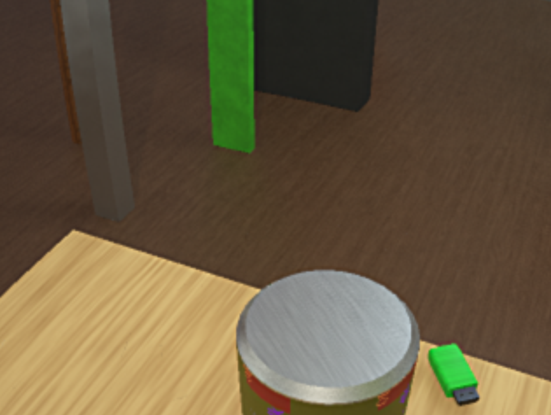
[request] Tell me the distance from the viewpoint to the can at (324, 396).
[reply] About 0.23 m
[request] which of the plug at (453, 373) and the spot at (49, 93) does the camera see from farther away
[reply] The spot at (49, 93)
[request] Give me the depth of the spot at (480, 331).
[reply] About 1.51 m
[request] Depth reading at the spot at (408, 130)?
[reply] About 2.38 m
[request] From this vantage point, how far off is the spot at (355, 310)?
[reply] About 0.26 m
